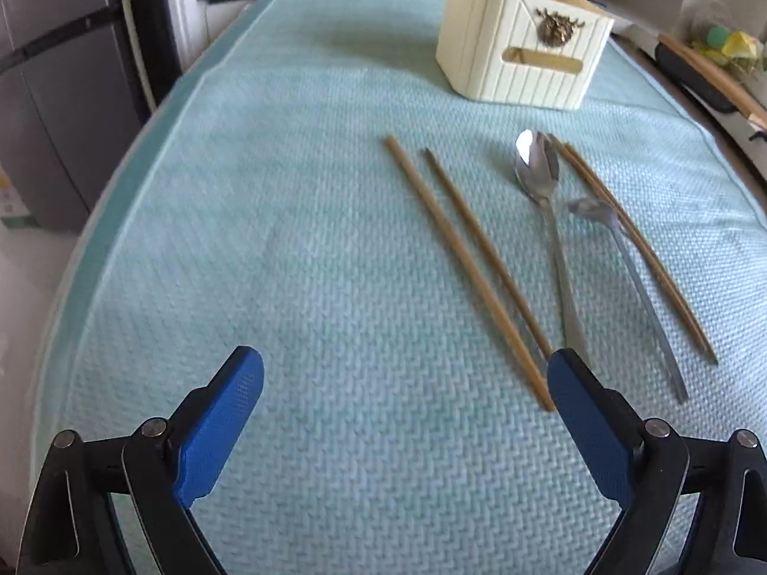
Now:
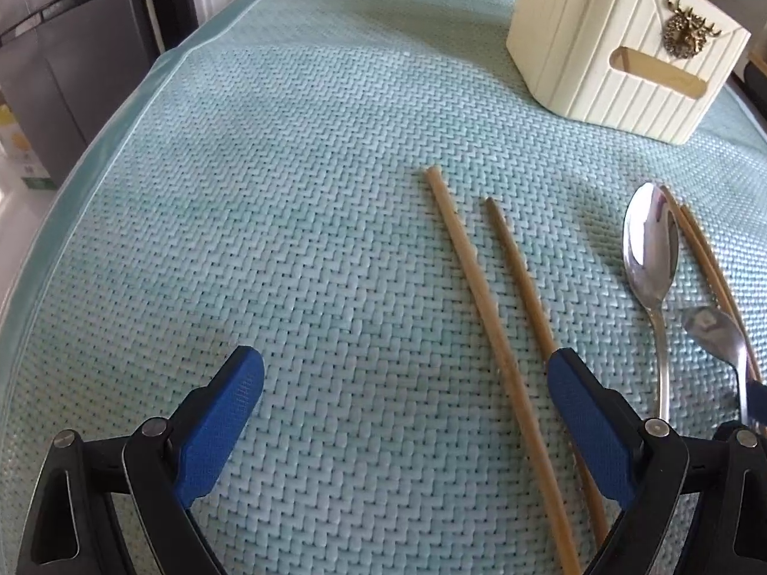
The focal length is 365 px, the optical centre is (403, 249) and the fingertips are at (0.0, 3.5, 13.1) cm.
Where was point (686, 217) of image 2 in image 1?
[568, 150]
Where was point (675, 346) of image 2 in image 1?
[564, 222]
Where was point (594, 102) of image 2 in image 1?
[496, 88]
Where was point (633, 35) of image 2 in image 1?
[516, 38]
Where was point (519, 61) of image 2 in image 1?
[444, 67]
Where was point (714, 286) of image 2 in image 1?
[595, 190]
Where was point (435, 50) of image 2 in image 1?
[386, 65]
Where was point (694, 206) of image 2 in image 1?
[582, 146]
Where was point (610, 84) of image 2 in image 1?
[505, 74]
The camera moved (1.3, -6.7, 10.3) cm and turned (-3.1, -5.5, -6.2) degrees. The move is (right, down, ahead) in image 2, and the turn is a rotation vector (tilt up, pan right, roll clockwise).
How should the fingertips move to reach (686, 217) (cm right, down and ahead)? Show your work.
Match in image 1: (568, 150)
Lens distortion: too large to triangulate
Depth ≈ 17.5 cm
Right of the camera ≈ 17.5 cm
Down from the camera ≈ -2.0 cm
Offset = (right, down, depth) − fingertips = (17.5, -2.0, 17.5) − (0.0, 3.5, 13.1) = (17.5, -5.5, 4.4) cm
Between the fingers? no
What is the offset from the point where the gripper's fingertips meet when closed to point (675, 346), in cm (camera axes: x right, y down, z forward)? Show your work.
Match in image 1: (564, 222)
Lens distortion: too large to triangulate
Depth ≈ 13.8 cm
Right of the camera ≈ 13.4 cm
Down from the camera ≈ 4.8 cm
Offset = (right, down, depth) − fingertips = (13.4, 4.8, 13.8) − (0.0, 3.5, 13.1) = (13.4, 1.3, 0.7) cm
Between the fingers? no
